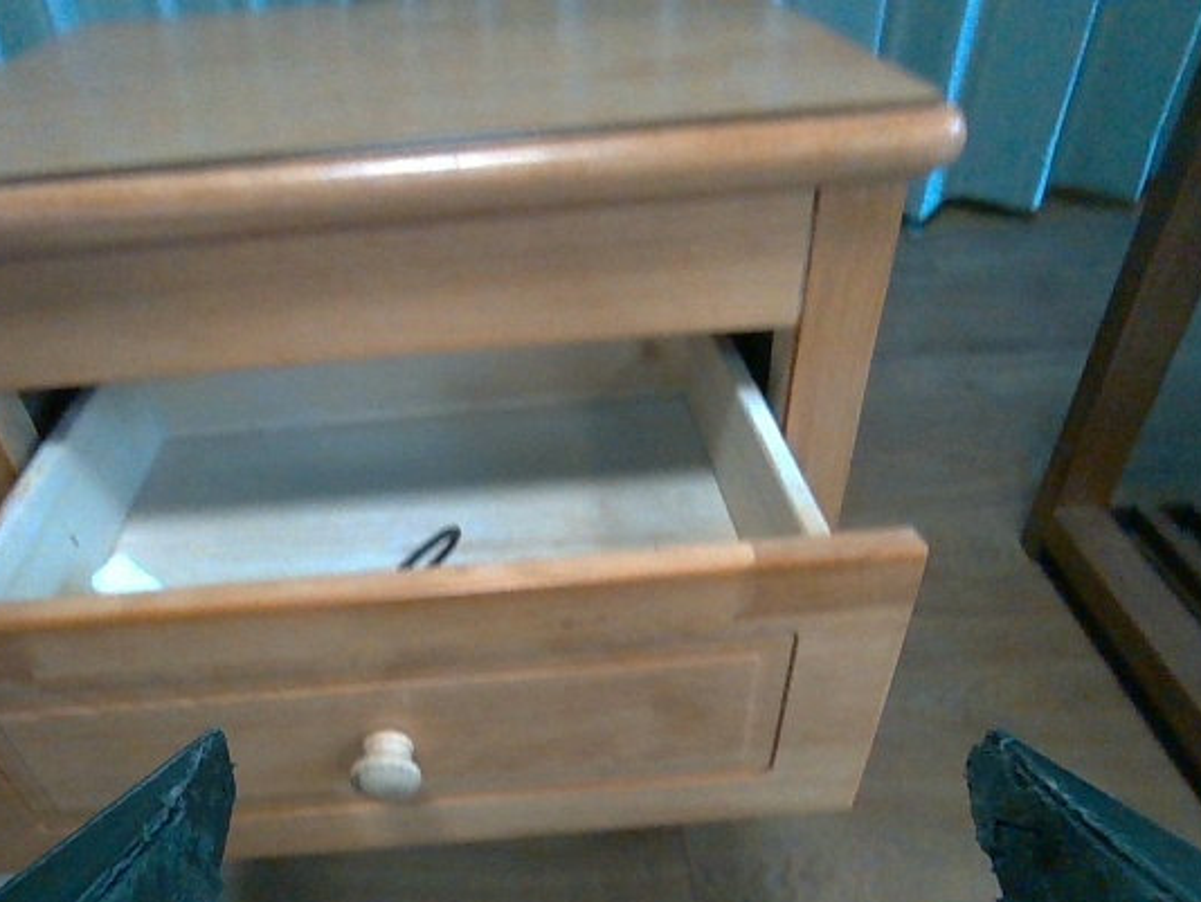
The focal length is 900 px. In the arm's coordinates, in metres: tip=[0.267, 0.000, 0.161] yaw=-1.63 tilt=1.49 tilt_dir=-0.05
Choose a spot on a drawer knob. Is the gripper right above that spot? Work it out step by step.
Drawer knob: pixel (387, 774)
Going straight down, the gripper lands: below the picture
Error right in the picture ≈ -0.066 m
Error up in the picture ≈ 0.147 m
Picture right, in the arm's axes = (cos(yaw), sin(yaw)) = (cos(-1.63), sin(-1.63)) = (-0.059, -0.998)
Picture up, in the arm's axes = (-sin(yaw), cos(yaw)) = (0.998, -0.059)
Move = error right × picture right + error up × picture up = -0.066 × (-0.059, -0.998) + 0.147 × (0.998, -0.059) = (0.151, 0.057) m
Target = tip + move = (0.267, 0.000) + (0.151, 0.057) = (0.418, 0.057) m
Distance to move = √(0.151² + 0.057²) = 0.161 m
Lined up (within 0.02 m)? 0.161 ≥ 0.02, so no
